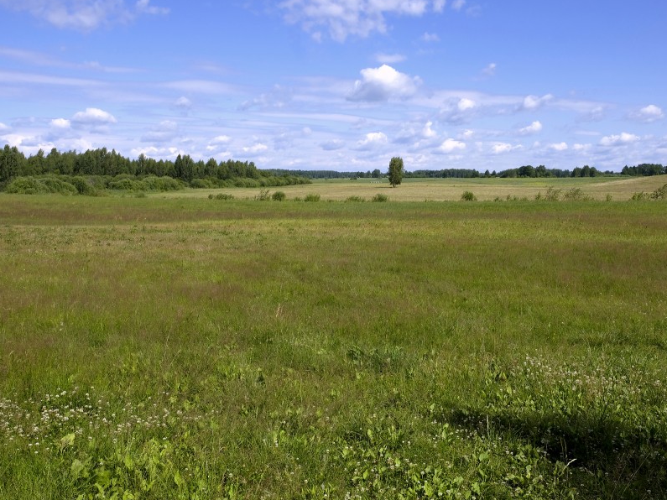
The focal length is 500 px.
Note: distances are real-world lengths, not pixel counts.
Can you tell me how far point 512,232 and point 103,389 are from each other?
2529 cm

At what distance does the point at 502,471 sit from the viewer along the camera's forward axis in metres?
4.49

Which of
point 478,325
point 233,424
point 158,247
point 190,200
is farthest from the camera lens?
point 190,200

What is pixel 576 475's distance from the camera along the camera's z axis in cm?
437

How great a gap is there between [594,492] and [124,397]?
16.7ft

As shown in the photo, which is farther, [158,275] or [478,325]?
[158,275]

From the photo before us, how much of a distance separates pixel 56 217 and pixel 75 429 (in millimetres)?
42665

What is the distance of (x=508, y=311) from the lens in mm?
10604

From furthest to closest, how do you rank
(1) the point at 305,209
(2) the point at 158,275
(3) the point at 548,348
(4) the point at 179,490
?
(1) the point at 305,209 > (2) the point at 158,275 > (3) the point at 548,348 > (4) the point at 179,490

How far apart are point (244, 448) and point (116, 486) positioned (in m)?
1.20

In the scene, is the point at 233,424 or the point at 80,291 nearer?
the point at 233,424

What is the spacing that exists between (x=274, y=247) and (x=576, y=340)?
15246 millimetres

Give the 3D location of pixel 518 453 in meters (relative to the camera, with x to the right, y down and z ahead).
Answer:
(1.83, 2.02, 4.81)

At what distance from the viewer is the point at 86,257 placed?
17863 millimetres

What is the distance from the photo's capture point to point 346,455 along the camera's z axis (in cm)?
467

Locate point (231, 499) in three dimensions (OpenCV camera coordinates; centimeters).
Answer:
(-82, 201, 399)

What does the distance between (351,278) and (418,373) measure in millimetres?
7501

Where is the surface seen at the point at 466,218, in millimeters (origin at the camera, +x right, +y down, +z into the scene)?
(11060, -2593, 40733)

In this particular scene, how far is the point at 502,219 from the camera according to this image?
38493mm

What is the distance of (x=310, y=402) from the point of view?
593 cm

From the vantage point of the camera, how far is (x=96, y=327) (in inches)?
354

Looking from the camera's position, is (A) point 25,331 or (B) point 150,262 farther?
(B) point 150,262

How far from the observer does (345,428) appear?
5.24 m
